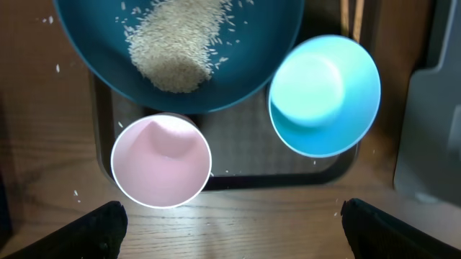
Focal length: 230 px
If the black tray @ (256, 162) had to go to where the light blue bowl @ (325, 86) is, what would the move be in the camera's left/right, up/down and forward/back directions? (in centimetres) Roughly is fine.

right: 8 centimeters; up: 9 centimeters; back: 1 centimeter

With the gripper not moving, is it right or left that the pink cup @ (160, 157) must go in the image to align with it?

right

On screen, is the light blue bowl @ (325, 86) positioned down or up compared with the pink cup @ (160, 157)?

up

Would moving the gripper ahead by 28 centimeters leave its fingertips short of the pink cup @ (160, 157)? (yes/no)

no

